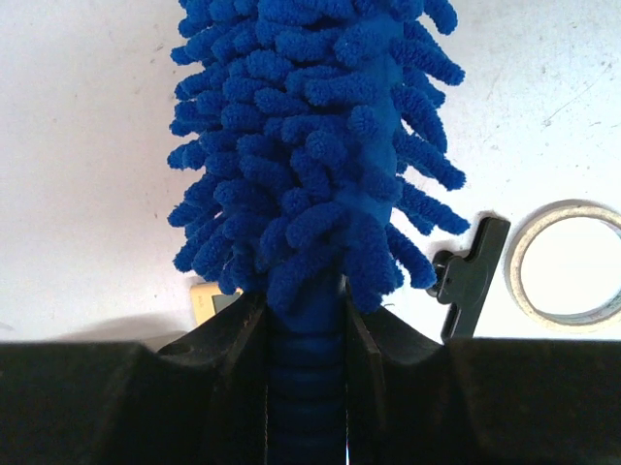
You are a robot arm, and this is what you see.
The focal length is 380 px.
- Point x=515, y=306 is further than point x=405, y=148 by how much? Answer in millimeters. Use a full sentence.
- The front-to-back separation from point x=405, y=148 back to point x=515, y=306 is 168 mm.
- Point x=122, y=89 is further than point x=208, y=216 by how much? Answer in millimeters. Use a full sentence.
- The front-to-back separation from point x=208, y=216 back to point x=122, y=89 is 175 mm.
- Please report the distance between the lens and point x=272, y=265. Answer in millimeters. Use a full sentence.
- The depth of point x=272, y=265 is 108 mm.
